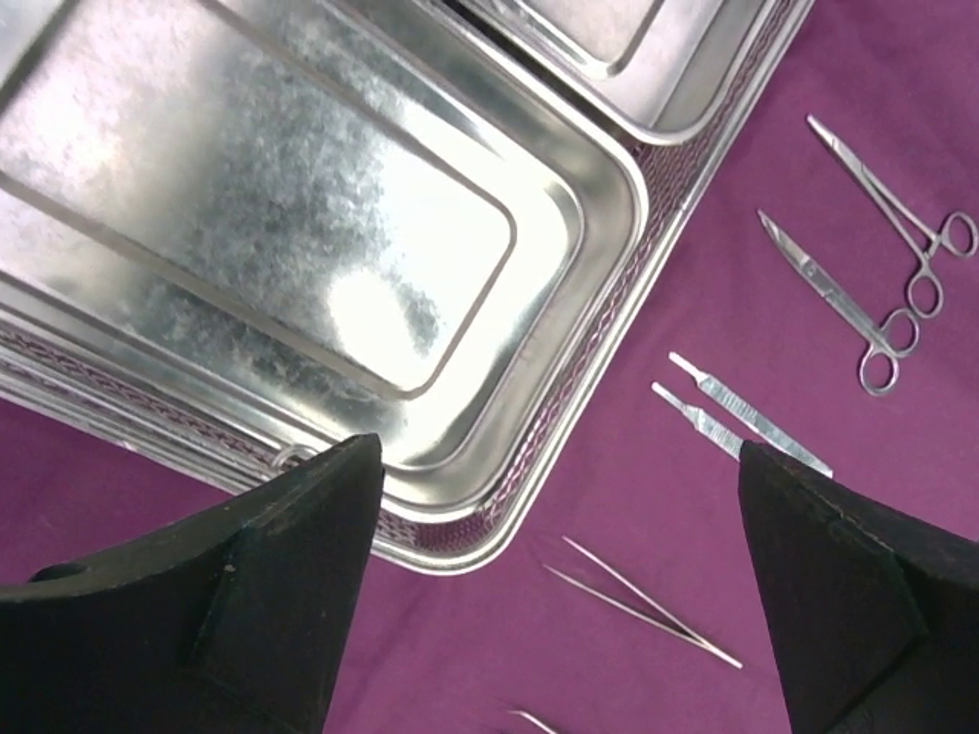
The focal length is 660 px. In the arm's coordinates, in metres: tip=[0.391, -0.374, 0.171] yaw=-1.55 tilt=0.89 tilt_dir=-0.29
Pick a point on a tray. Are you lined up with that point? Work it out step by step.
Tray: at (647, 54)
Where the gripper would land if lowered vertically: (444, 401)
Offset right in the picture ≈ 0.093 m
Offset up in the picture ≈ 0.158 m
Picture right, in the arm's axes = (cos(yaw), sin(yaw)) = (cos(-1.55), sin(-1.55)) = (0.021, -1.000)
Picture up, in the arm's axes = (-sin(yaw), cos(yaw)) = (1.000, 0.021)
Move = offset right * picture right + offset up * picture up = 0.093 * (0.021, -1.000) + 0.158 * (1.000, 0.021) = (0.160, -0.090) m
Goal = tip + move = (0.391, -0.374) + (0.160, -0.090) = (0.551, -0.464) m
Distance to move = sqrt(0.160^2 + (-0.090)^2) = 0.184 m
Lined up (within 0.02 m)? 0.184 >= 0.02, so no
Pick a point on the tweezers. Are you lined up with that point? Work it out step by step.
Tweezers: at (670, 623)
Where the gripper would land if lowered vertically: (444, 401)
Offset right in the picture ≈ 0.117 m
Offset up in the picture ≈ -0.118 m
Picture right, in the arm's axes = (cos(yaw), sin(yaw)) = (cos(-1.55), sin(-1.55)) = (0.021, -1.000)
Picture up, in the arm's axes = (-sin(yaw), cos(yaw)) = (1.000, 0.021)
Move = offset right * picture right + offset up * picture up = 0.117 * (0.021, -1.000) + (-0.118) * (1.000, 0.021) = (-0.116, -0.119) m
Goal = tip + move = (0.391, -0.374) + (-0.116, -0.119) = (0.275, -0.493) m
Distance to move = sqrt((-0.116)^2 + (-0.119)^2) = 0.166 m
Lined up (within 0.02 m)? 0.166 >= 0.02, so no
